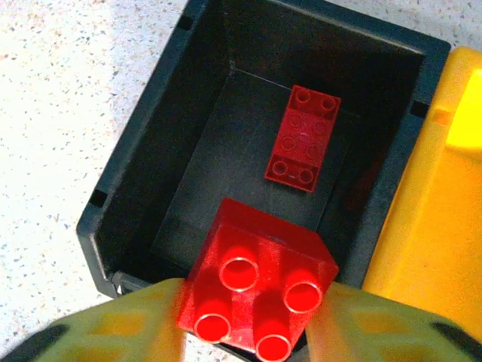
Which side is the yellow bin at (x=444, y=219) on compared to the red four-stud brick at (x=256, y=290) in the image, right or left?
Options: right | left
right
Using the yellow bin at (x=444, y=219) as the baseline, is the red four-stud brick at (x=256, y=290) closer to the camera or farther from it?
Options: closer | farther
closer
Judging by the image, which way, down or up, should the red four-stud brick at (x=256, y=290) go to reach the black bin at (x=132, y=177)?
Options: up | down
up
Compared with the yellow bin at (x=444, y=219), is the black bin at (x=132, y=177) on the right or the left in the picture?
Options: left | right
left
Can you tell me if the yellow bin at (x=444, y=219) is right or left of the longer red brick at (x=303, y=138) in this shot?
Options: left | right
right
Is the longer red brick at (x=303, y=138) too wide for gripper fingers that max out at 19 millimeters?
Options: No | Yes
Yes
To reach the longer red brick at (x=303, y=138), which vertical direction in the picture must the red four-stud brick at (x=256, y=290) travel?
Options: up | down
up
